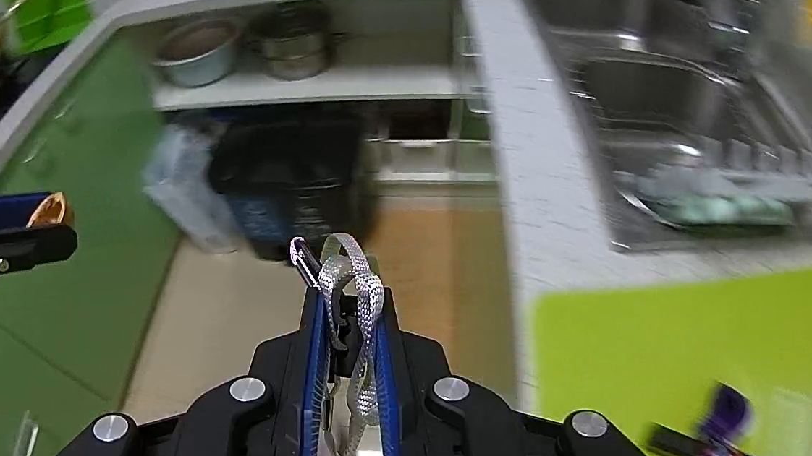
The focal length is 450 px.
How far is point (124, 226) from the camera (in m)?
1.153
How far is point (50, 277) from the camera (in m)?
0.845
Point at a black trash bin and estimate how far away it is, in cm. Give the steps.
Position in the image: (286, 176)
Endpoints: (220, 194), (361, 182)
Size in the image = √((361 − 220)² + (194 − 182)²) = 142 px
Physical size ≈ 36.8 cm
Depth = focal length × physical size / size in the image = 450 × 36.8 / 142 = 116.6 cm
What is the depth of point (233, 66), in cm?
135.9
